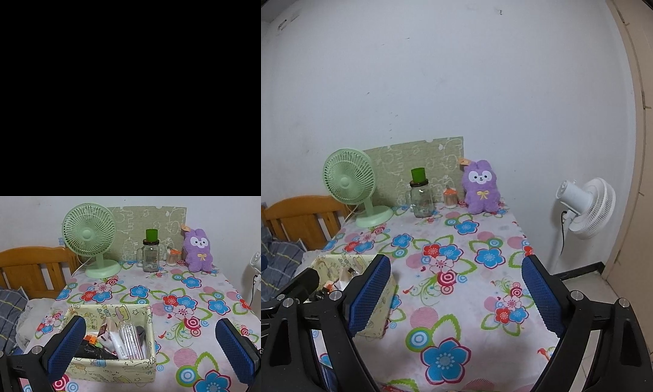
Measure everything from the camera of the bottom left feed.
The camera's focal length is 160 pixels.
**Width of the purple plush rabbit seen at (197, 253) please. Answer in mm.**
135

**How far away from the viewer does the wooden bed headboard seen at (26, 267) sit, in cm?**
76.7

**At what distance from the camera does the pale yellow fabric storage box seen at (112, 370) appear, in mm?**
229

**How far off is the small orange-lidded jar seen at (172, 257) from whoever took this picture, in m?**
0.748

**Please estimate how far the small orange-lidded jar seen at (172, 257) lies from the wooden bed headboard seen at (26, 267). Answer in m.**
0.895

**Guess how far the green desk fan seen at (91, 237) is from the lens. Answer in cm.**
53.3

